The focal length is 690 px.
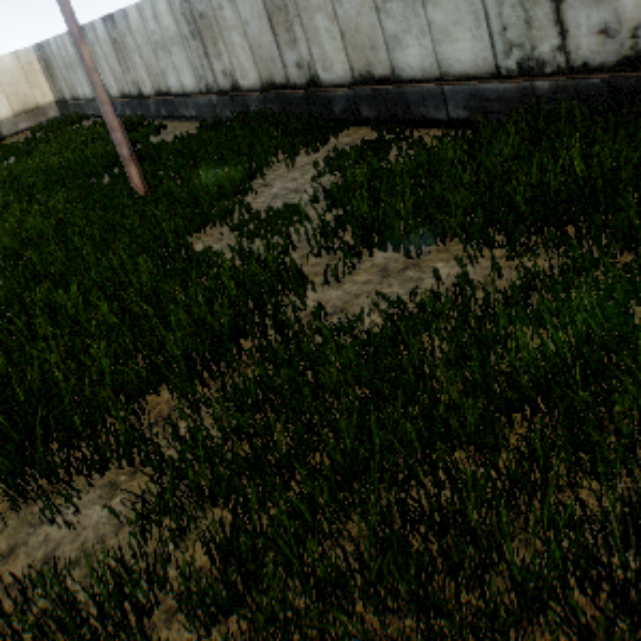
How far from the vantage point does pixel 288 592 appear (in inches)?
167

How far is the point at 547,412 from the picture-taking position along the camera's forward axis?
14.6 ft

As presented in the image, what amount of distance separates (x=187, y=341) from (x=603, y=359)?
357 centimetres

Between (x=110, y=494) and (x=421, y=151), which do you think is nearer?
(x=110, y=494)

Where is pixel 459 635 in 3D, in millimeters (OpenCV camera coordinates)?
(620, 1377, 3387)

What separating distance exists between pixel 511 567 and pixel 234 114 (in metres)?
15.5

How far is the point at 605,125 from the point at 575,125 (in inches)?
14.9

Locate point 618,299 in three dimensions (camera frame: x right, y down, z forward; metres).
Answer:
(2.29, -0.19, 5.40)

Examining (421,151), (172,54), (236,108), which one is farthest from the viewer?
(172,54)

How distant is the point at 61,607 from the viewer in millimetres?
4426

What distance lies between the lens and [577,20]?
8.41 m

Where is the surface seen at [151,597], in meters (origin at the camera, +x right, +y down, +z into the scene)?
(-1.04, 1.64, 4.51)

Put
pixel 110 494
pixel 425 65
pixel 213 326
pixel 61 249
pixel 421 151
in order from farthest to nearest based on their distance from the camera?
pixel 425 65 > pixel 61 249 > pixel 421 151 > pixel 213 326 > pixel 110 494

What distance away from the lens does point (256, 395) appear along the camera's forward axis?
571 centimetres

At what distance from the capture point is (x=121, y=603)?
4.27 m

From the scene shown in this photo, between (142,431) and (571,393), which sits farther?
(142,431)

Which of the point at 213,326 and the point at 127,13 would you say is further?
the point at 127,13

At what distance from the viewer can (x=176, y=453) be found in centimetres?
523

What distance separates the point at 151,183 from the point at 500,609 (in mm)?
11207

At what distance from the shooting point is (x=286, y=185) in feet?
37.1

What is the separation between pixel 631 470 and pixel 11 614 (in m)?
3.71

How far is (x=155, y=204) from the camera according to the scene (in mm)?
11360

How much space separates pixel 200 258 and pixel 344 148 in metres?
3.85
